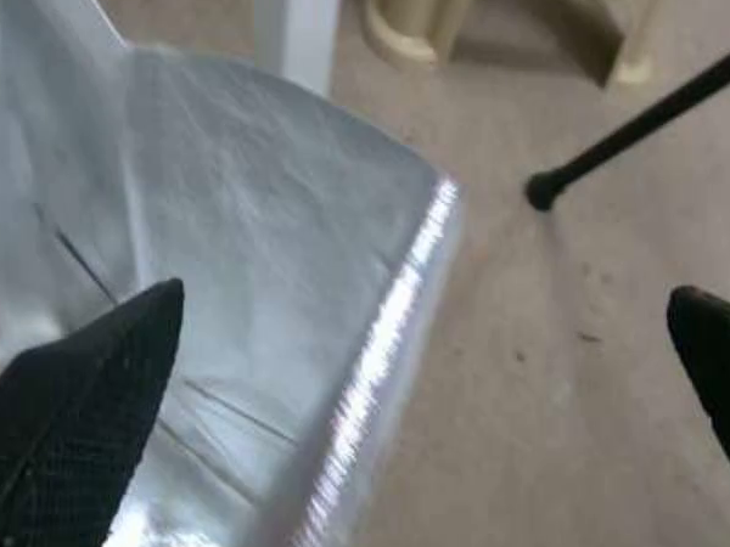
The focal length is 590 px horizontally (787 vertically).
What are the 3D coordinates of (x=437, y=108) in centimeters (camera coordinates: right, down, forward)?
(7.4, -12.4, 59.5)

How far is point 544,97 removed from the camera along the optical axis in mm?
638

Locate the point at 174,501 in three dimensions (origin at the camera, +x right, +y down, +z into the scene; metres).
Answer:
(-0.118, 0.107, 0.372)

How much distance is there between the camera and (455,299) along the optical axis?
1.601 feet

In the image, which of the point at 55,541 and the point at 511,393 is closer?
the point at 55,541

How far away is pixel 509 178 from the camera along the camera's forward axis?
1.857 ft

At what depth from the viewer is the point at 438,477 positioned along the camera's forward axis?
413 mm

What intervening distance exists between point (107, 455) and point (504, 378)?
1.321 feet

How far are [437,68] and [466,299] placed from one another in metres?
0.22

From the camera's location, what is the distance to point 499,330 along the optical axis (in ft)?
1.57

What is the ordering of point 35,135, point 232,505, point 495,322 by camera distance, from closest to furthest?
point 35,135 → point 232,505 → point 495,322

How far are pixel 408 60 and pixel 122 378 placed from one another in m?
0.57

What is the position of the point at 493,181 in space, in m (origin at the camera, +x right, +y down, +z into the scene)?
(0.123, -0.065, 0.560)

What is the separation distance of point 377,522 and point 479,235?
0.728ft

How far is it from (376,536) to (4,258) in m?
0.25

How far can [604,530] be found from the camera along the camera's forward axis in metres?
0.42

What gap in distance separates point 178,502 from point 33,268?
13.6 centimetres

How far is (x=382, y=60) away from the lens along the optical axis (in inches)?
24.28

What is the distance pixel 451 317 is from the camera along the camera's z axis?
0.48 metres

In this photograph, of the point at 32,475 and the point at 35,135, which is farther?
the point at 35,135

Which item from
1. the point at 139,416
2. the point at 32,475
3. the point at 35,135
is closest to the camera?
the point at 32,475

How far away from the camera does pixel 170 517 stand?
36.8cm

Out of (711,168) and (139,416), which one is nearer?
(139,416)
